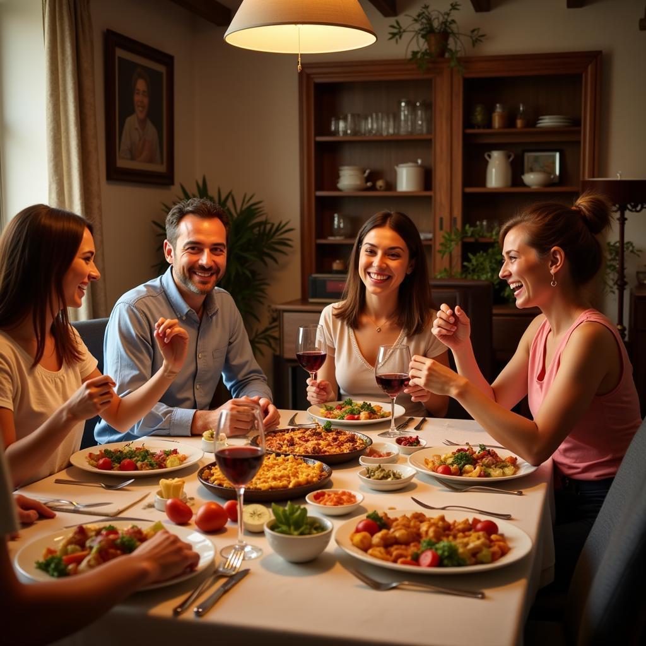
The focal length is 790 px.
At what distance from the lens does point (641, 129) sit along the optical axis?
4906mm

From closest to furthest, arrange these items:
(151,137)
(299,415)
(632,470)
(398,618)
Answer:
(398,618) → (632,470) → (299,415) → (151,137)

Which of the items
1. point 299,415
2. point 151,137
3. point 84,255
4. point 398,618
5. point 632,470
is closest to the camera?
point 398,618

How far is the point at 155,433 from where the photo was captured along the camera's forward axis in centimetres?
215

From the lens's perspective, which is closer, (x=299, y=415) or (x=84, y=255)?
(x=84, y=255)

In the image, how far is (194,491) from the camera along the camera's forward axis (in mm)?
1622

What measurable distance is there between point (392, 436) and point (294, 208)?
3611 millimetres

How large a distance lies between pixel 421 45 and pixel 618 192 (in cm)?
168

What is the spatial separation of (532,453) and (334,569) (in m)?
0.70

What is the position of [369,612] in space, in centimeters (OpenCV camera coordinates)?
(6, 40, 108)

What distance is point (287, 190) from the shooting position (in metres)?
5.48

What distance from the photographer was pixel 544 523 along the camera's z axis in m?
1.53

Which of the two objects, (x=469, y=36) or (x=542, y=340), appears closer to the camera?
(x=542, y=340)

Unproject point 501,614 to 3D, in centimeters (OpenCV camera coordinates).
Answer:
(24, 40, 108)

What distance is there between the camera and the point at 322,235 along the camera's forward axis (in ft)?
18.3

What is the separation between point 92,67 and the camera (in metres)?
3.97

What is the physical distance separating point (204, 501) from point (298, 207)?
13.4ft

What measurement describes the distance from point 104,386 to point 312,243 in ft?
13.0

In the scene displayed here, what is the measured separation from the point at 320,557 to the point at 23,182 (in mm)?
3293

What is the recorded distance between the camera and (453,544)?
47.6 inches

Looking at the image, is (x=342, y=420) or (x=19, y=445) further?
(x=342, y=420)

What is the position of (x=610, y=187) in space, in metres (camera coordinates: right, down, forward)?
(1.57, -0.74, 4.29)

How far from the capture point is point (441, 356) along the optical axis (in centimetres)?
275
